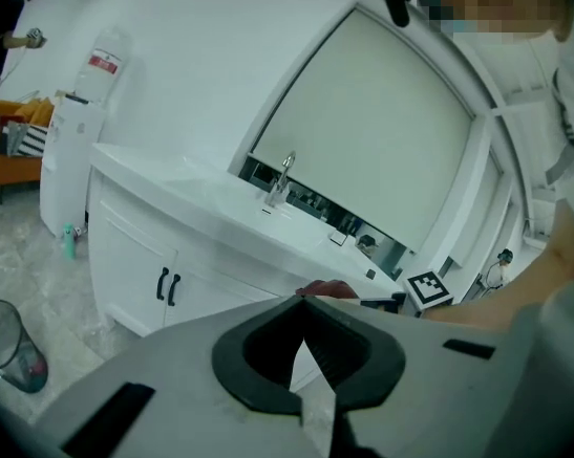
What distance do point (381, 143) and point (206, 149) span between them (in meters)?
1.030

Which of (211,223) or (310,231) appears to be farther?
(310,231)

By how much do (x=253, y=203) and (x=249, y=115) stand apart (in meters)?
0.435

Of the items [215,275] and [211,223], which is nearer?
[211,223]

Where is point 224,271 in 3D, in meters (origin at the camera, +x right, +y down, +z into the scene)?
(-0.144, 0.099, 0.349)

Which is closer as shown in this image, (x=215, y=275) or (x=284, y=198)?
(x=215, y=275)

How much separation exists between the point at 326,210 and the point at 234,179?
2.198ft

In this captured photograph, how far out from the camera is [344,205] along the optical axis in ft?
3.079

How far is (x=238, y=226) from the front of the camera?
281mm

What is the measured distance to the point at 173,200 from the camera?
0.852 feet

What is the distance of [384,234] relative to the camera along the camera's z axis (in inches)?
40.20

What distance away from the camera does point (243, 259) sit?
0.340m

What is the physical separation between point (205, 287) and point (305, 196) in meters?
0.851

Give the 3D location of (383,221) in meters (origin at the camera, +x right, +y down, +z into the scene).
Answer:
(0.663, -0.045, 0.979)

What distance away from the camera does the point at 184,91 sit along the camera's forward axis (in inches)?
22.84

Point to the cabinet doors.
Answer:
(139, 268)

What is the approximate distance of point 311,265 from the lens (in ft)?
1.024

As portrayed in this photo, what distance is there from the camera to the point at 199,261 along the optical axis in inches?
13.31
